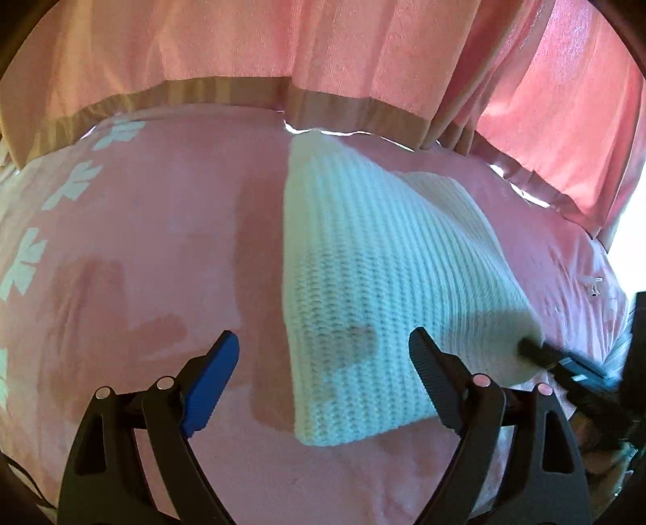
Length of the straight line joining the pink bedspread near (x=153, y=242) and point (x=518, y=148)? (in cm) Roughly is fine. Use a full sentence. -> The Euclidean distance from the pink bedspread near (x=153, y=242) to point (x=518, y=148) measures 72 centimetres.
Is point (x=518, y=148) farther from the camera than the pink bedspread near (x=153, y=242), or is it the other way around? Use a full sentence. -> Checking point (x=518, y=148) against the pink bedspread near (x=153, y=242), the farther from the camera turns out to be point (x=518, y=148).
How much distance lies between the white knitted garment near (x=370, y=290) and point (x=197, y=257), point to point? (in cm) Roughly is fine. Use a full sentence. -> The distance from the white knitted garment near (x=370, y=290) to point (x=197, y=257) is 15 centimetres.
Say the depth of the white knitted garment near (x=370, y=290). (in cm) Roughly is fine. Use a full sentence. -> The camera sees the white knitted garment near (x=370, y=290) at a depth of 14 centimetres.
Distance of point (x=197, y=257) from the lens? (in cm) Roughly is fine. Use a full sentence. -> Point (x=197, y=257) appears at a camera distance of 20 centimetres.
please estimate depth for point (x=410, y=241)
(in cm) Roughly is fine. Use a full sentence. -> From the look of it, point (x=410, y=241) is 16 centimetres from the camera.
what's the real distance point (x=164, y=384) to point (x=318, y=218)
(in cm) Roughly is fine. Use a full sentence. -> The distance of point (x=164, y=384) from point (x=318, y=218) is about 13 centimetres.
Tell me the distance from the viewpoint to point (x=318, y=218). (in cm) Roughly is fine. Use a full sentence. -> Along the camera's viewing axis, point (x=318, y=218) is 16 centimetres out.
